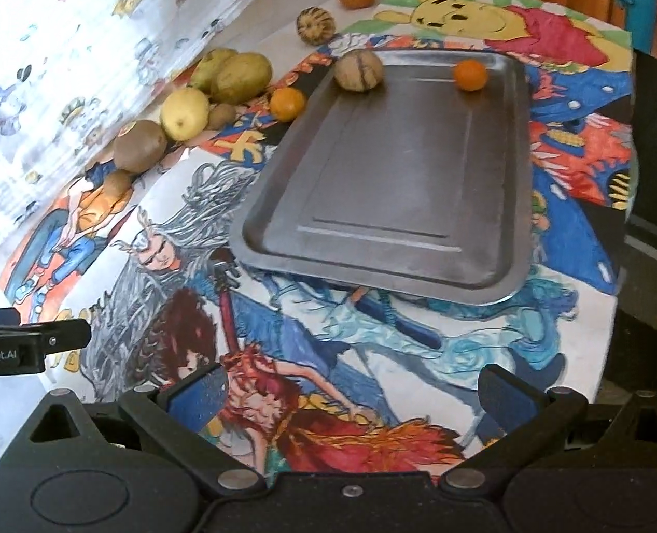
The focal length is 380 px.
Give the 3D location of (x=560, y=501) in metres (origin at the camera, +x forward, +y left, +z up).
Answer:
(0.043, -0.034, -0.036)

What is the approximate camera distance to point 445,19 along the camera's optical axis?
0.436 m

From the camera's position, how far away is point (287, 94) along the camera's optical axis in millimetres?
335

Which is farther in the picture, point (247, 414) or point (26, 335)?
point (247, 414)

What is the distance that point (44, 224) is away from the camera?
1.142ft

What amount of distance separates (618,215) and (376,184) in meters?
0.185

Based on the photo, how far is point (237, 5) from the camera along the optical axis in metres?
0.402

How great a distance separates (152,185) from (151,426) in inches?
12.96

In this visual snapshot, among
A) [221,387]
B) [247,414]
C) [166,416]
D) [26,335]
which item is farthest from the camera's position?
[247,414]

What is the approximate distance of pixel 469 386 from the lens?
19.1cm

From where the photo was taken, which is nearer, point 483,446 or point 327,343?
point 483,446

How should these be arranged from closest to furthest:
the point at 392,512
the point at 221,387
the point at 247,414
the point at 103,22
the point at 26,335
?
the point at 392,512, the point at 221,387, the point at 26,335, the point at 247,414, the point at 103,22

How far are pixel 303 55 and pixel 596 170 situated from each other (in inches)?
14.10

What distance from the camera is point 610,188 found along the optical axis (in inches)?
9.24

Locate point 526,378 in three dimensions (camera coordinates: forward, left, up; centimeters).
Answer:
(18.3, -10.5, -6.0)

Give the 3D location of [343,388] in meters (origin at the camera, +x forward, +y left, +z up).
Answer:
(0.208, -0.008, -0.067)

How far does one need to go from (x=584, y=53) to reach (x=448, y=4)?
21.7cm

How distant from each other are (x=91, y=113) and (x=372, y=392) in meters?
0.375

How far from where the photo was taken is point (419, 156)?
292 mm

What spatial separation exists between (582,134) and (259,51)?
1.358 feet

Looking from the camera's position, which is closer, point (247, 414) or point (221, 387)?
point (221, 387)

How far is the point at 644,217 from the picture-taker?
781 millimetres

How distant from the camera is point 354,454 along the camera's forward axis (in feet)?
0.607
